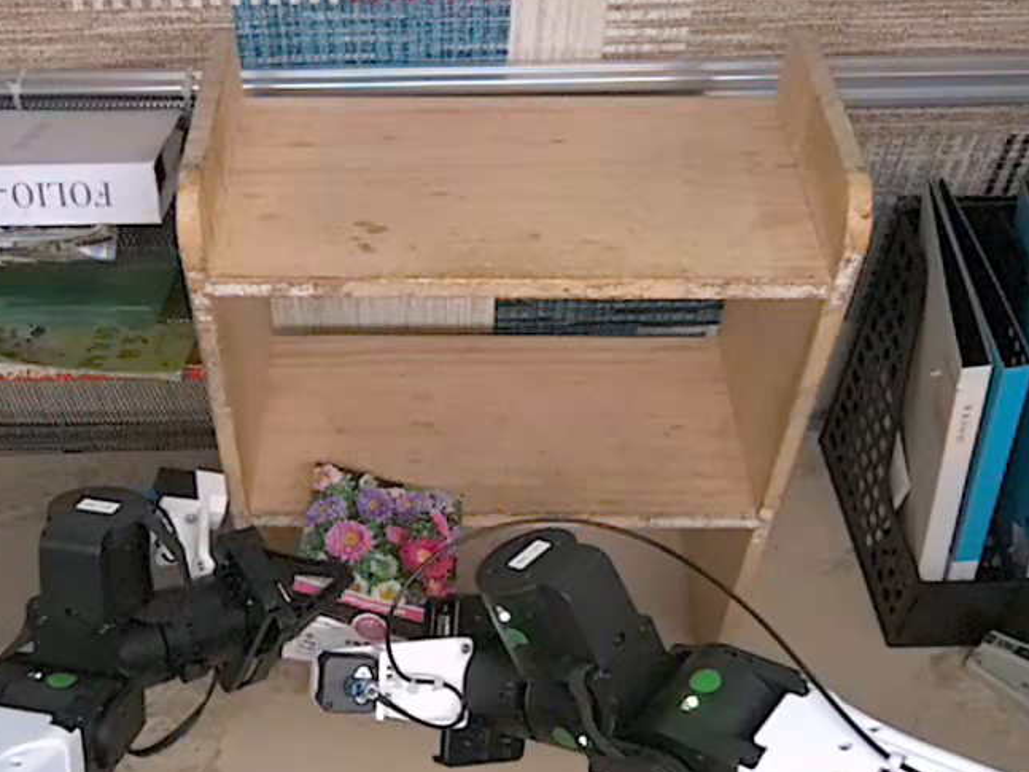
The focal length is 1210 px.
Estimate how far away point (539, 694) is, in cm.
65.0
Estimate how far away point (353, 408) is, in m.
0.954
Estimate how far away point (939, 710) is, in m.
1.031
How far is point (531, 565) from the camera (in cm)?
60.9
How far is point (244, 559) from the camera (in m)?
0.747
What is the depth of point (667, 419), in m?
0.942
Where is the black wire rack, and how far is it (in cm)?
(78, 335), 103.9 cm
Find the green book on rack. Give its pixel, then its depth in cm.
(19, 312), 95.3 cm
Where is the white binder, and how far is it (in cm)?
(948, 408), 86.6 cm
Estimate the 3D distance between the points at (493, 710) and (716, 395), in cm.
41.3
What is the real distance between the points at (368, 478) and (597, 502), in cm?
17.0
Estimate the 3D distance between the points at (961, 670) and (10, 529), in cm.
88.1
